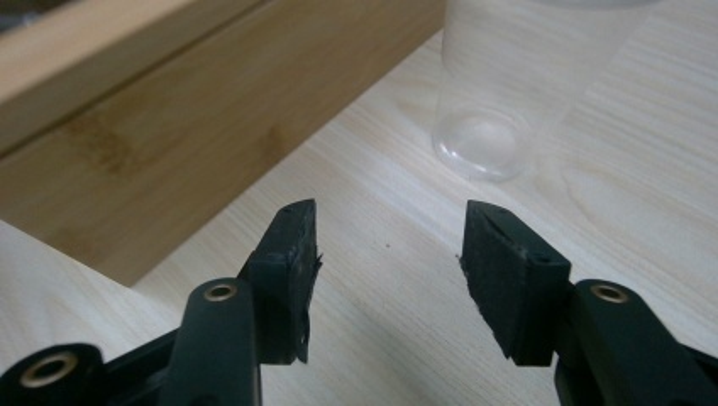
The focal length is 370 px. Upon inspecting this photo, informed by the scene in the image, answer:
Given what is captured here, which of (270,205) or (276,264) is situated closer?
(276,264)

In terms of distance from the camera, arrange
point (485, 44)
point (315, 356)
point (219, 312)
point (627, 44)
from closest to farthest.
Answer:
1. point (219, 312)
2. point (485, 44)
3. point (315, 356)
4. point (627, 44)

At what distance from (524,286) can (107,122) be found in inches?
4.56

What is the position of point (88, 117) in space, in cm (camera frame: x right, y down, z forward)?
(-7.4, -2.3, 10.0)

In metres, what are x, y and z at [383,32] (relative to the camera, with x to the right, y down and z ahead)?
(0.013, -0.086, 0.187)

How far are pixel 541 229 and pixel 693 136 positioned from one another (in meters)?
0.104

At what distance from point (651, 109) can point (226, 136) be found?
21.6cm

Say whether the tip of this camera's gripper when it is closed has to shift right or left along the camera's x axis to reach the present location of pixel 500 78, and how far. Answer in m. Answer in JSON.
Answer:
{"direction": "right", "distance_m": 0.038}

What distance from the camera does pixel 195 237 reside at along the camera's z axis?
161 mm

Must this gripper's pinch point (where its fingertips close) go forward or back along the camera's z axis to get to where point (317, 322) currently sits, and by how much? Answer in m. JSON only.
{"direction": "forward", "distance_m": 0.030}

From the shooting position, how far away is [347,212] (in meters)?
0.167

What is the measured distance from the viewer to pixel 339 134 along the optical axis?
0.624 ft

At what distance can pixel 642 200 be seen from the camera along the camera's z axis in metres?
0.167

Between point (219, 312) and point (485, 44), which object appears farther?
point (485, 44)

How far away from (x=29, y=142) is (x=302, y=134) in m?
0.108

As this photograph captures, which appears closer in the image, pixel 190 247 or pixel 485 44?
pixel 485 44

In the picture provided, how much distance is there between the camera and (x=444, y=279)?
0.149 metres

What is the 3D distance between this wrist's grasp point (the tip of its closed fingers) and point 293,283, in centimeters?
4.7

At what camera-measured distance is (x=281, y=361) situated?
0.239 feet

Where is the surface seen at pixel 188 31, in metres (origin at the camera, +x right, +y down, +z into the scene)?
(-0.050, -0.051, 0.108)

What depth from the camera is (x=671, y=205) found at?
0.165 metres

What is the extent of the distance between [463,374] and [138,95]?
14.0cm

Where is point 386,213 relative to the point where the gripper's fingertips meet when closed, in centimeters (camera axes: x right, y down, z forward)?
(0.4, -0.1, 5.4)

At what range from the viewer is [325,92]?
178 millimetres

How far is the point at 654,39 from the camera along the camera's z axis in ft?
0.738

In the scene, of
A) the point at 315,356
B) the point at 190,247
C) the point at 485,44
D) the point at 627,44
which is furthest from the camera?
the point at 627,44

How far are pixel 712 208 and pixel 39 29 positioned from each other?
0.256 meters
